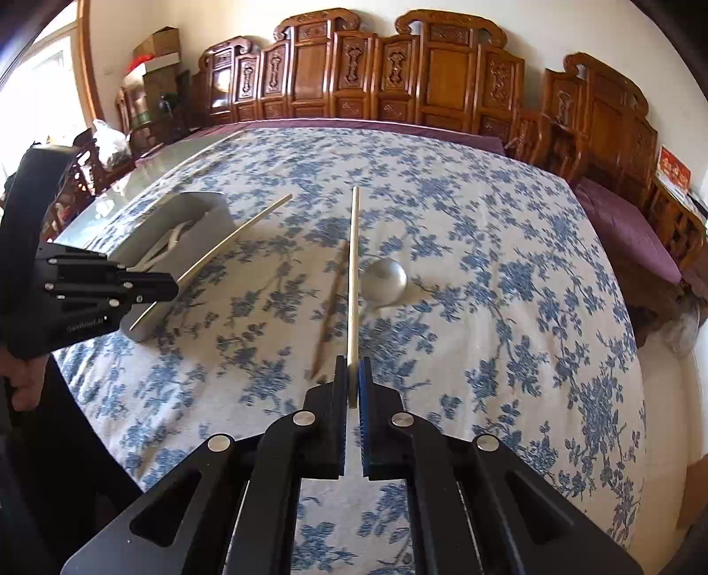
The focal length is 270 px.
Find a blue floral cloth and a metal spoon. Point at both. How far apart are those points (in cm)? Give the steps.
Blue floral cloth: pixel (509, 338), depth ≈ 22.0 cm
Metal spoon: pixel (382, 282), depth ≈ 25.3 cm
Gap in the image plane ≈ 12.8 cm
Depth gap = 25.3 - 22.0 = 3.3 cm
Total distance = √(gap in the image plane² + depth gap²) = √(12.8² + 3.3²) = 13.2 cm
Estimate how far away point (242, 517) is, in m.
0.041
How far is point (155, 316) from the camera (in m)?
0.233
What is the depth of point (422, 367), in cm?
20.8
